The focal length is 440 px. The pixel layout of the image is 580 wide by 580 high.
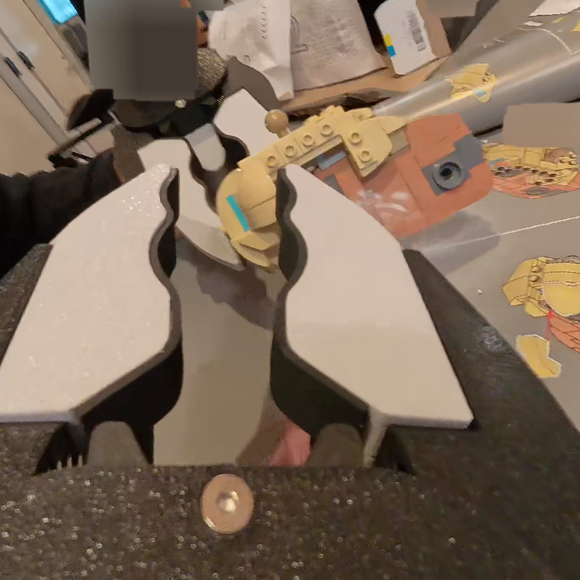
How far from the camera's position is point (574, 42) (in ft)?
0.777

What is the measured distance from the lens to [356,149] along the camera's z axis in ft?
0.538

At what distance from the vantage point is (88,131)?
2.025ft

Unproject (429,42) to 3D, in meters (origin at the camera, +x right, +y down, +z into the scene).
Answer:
(0.118, -0.213, 0.359)

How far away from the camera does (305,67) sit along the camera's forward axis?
0.437 metres

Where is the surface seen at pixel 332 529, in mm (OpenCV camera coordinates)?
(4, 25, 55)

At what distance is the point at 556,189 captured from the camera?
22.3 cm

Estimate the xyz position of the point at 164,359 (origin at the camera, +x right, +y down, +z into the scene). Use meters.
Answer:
(-0.021, 0.010, 0.072)

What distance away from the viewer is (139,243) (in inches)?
3.55

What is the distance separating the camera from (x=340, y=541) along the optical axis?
0.055 meters

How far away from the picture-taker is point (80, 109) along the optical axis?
1.933 ft

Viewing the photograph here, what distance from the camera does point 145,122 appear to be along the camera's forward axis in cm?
22.7
